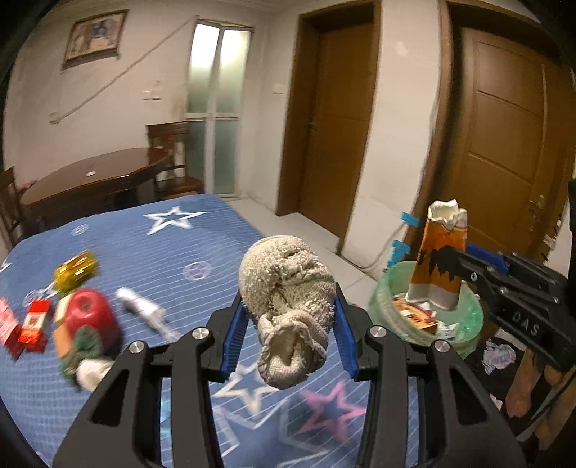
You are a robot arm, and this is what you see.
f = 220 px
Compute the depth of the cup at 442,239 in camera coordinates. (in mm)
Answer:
It's about 132 millimeters away.
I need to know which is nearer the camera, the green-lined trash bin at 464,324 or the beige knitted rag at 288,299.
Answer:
The beige knitted rag, by the look of it.
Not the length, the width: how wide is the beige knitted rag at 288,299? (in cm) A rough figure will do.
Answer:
It measures about 4 centimeters.
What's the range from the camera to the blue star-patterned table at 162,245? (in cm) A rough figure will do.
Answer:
Estimated at 36 centimeters.
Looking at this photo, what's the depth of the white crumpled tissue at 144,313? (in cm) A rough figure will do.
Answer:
I'd say 21 centimeters.
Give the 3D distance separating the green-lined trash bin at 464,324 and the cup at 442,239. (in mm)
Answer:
approx 366 millimeters
